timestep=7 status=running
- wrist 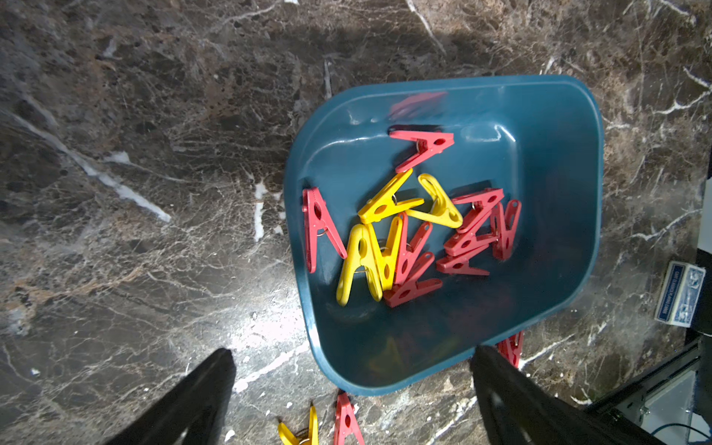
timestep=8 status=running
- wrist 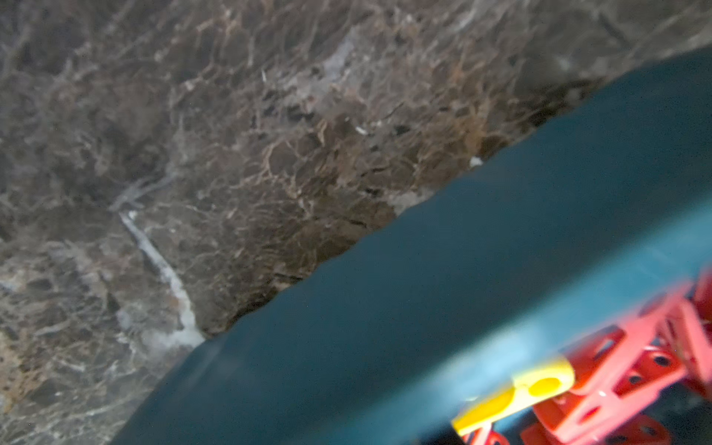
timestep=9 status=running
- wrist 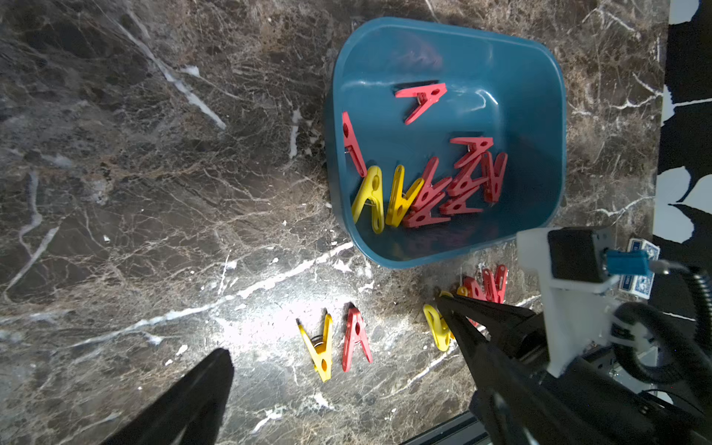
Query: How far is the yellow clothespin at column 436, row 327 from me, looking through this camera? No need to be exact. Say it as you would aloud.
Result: Twenty-seven centimetres
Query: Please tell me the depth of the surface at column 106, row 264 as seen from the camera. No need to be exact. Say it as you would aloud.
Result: Seventeen centimetres
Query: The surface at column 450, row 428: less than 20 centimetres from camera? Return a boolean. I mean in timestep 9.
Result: False
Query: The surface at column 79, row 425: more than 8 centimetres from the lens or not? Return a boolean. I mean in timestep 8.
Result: True
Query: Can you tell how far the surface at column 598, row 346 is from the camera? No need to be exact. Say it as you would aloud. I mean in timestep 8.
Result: Nine centimetres
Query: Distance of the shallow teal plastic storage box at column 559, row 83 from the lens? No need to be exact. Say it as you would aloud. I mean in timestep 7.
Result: Seventeen centimetres
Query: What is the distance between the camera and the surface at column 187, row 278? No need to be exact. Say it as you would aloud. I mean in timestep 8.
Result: Nine centimetres
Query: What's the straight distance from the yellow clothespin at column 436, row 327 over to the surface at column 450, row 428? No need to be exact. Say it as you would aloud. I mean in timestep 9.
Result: Fourteen centimetres
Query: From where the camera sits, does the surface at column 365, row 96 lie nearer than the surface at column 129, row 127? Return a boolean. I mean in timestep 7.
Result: True
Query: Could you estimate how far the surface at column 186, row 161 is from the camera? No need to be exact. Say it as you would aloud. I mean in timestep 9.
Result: Nineteen centimetres
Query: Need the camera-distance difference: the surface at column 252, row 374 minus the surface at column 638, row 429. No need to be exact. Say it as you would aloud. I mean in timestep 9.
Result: Eight centimetres
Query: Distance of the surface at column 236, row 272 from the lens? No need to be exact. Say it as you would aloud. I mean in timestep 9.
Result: Twenty centimetres
